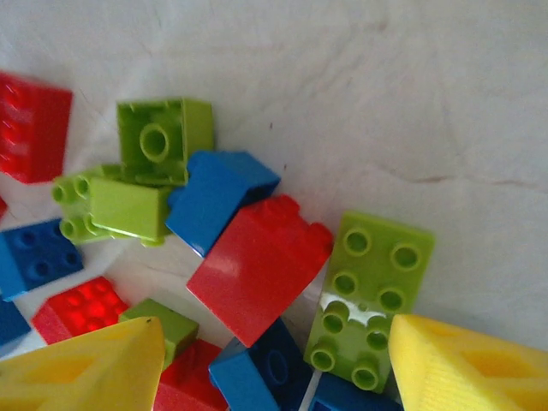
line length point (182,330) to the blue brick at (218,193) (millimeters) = 80
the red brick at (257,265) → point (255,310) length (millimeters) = 16
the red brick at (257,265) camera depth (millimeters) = 108
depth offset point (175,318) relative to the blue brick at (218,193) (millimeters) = 51
